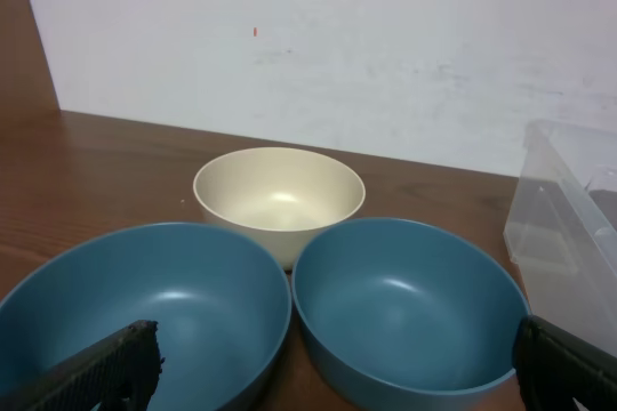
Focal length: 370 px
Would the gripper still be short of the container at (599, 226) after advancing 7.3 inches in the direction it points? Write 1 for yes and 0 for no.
0

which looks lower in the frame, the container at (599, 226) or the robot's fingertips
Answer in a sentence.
In the frame, the robot's fingertips appear lower than the container at (599, 226).

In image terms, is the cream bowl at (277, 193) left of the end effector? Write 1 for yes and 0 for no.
1

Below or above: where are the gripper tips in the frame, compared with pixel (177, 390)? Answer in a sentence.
The gripper tips appear above pixel (177, 390) in the frame.

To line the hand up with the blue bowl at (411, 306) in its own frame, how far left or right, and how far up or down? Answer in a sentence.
Go 2.9 inches right and 6.1 inches down.

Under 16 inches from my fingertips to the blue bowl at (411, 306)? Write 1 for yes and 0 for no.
1

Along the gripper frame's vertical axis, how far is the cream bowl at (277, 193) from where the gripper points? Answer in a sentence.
Move the gripper 4.4 inches down.

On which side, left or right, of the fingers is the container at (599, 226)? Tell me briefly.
Right for the container at (599, 226).

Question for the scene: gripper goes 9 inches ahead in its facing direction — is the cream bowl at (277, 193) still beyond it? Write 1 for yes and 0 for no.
1

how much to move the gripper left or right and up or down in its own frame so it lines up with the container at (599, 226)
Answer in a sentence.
It's 6.6 inches right and 1.6 inches down in the gripper's frame.

